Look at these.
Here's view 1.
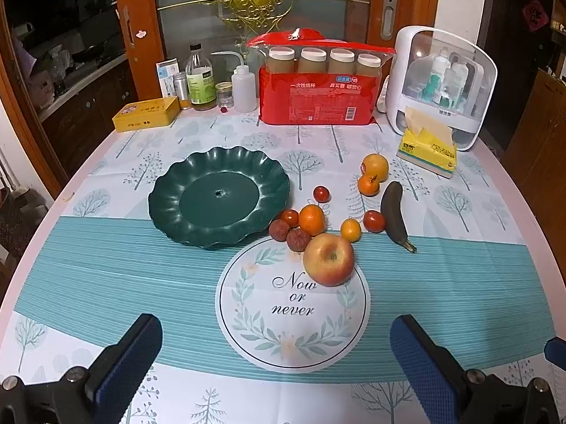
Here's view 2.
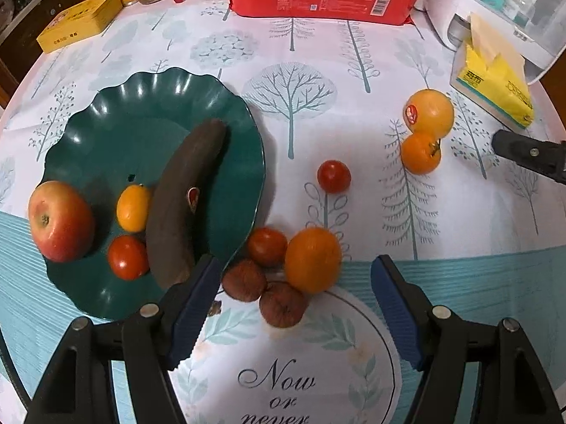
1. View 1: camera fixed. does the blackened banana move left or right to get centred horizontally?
Left
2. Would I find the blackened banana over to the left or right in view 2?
Left
